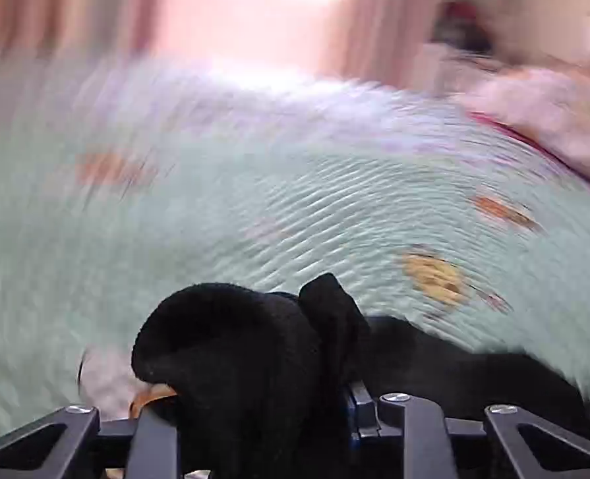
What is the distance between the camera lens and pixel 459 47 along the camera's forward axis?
209.5cm

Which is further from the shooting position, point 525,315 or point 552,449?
point 525,315

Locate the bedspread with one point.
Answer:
(21,233)

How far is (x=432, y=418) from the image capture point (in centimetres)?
8.7

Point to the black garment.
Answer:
(219,332)

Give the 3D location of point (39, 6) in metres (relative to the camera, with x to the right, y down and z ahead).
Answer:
(-1.084, -1.006, 1.732)

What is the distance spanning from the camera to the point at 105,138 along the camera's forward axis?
0.639 metres

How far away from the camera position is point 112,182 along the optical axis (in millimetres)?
522

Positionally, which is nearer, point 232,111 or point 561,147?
point 232,111

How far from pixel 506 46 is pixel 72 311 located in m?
2.382

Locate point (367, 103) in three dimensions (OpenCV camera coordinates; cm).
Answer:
(17.2, -32.4, 113.0)

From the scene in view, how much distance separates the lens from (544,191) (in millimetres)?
835

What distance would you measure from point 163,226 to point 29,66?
2.560 feet

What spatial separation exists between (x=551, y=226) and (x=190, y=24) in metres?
1.910

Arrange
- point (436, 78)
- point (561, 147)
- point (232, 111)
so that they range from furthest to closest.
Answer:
point (436, 78), point (561, 147), point (232, 111)

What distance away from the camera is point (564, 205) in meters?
0.793

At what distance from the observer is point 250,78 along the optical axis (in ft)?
3.689

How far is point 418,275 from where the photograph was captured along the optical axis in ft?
1.552

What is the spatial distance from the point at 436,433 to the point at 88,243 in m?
0.392
